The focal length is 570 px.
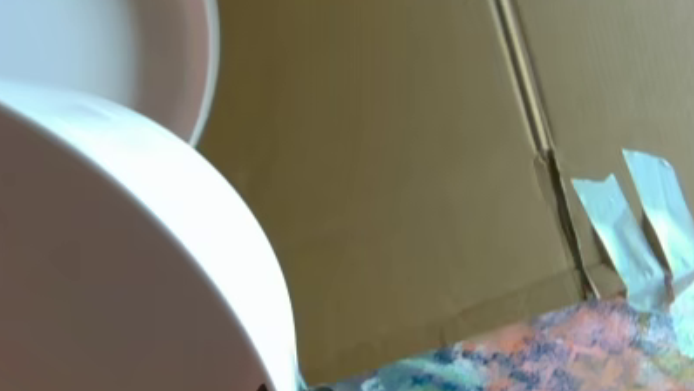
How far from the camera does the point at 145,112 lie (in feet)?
0.73

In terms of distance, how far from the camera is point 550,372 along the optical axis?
812mm

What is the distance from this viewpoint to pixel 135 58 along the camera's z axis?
224 millimetres

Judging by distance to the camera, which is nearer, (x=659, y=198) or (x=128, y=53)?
(x=128, y=53)

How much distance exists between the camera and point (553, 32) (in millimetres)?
690

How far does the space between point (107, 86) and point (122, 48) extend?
0.02 metres

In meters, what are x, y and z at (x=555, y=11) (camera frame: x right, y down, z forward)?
(0.240, -0.213, 0.684)

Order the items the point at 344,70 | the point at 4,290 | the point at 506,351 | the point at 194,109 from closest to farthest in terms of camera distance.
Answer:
1. the point at 4,290
2. the point at 194,109
3. the point at 344,70
4. the point at 506,351

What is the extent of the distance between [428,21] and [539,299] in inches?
15.44

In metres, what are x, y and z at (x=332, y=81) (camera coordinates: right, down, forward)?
(-0.019, -0.138, 0.690)

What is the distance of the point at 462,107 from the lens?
707 millimetres

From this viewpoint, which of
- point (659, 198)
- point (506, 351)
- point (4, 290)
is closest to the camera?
point (4, 290)

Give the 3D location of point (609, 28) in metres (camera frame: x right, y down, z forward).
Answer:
(0.304, -0.194, 0.692)

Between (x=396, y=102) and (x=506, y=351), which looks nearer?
(x=396, y=102)

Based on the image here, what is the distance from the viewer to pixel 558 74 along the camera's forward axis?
70.3cm

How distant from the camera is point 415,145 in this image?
71.6 cm

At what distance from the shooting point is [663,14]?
27.24 inches

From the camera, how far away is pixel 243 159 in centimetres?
70.9

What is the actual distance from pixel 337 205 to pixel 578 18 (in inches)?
14.10

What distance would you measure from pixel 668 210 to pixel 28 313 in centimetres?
79.1

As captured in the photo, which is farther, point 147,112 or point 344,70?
point 344,70

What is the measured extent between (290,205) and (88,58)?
1.678 feet

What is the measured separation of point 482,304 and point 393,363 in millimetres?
148
